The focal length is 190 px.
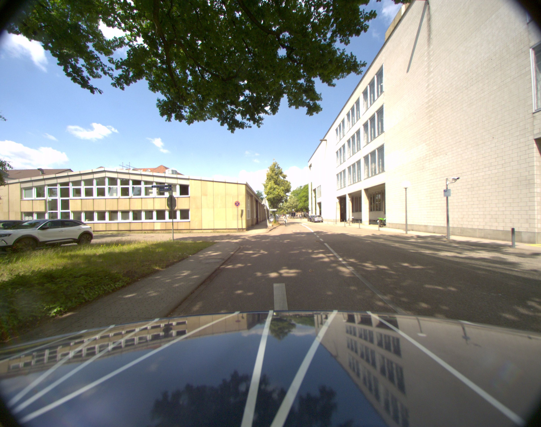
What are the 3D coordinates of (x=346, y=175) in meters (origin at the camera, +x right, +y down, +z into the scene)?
(12.12, -6.40, 30.50)

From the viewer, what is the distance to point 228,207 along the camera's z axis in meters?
19.1

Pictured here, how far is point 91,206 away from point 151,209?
6102 millimetres

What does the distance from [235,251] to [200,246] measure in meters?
2.82

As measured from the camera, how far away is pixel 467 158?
11461mm

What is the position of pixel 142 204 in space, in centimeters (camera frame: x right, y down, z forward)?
(-1305, -118, 1923)

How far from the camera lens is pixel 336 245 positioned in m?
10.0

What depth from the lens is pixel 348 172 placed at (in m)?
30.0

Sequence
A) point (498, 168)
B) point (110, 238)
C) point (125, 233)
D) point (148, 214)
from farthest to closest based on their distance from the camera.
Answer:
1. point (148, 214)
2. point (125, 233)
3. point (110, 238)
4. point (498, 168)

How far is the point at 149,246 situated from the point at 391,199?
20.7 meters

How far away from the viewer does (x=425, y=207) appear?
14768mm

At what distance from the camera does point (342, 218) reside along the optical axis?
132 ft

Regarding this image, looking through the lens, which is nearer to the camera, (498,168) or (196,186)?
(498,168)

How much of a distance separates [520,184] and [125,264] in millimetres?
17073

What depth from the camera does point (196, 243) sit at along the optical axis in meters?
11.7

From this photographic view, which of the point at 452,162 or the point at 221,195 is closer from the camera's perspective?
the point at 452,162

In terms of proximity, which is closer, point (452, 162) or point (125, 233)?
point (452, 162)

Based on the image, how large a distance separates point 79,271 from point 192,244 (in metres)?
6.12

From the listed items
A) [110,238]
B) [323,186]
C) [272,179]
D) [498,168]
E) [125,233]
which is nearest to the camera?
[498,168]

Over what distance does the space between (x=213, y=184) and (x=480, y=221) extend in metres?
19.9

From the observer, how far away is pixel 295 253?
8.24 meters

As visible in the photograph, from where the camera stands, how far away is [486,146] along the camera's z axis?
34.3 feet

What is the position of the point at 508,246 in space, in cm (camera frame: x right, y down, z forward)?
(1118, 145, 894)
